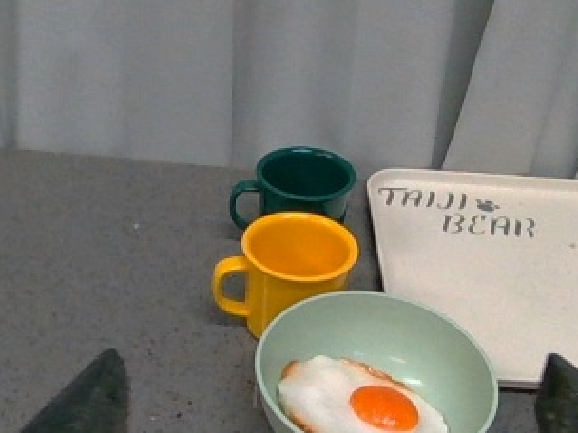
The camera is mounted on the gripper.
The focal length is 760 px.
> Which is further into the scene, the point at column 84, row 73 or the fried egg seen at column 364, row 411?
The point at column 84, row 73 is the more distant one.
> Which would the camera see as farther away: the pale green bowl seen at column 386, row 329 or the point at column 52, row 76?
The point at column 52, row 76, I'd say.
> Could you estimate how far the point at column 172, row 143 is from the camera?
28.4in, roughly.
> i need the depth for the point at column 240, row 323
I'd estimate 21.0in.
> Need depth of the point at column 115, row 207 from the camera.
25.9in from the camera.
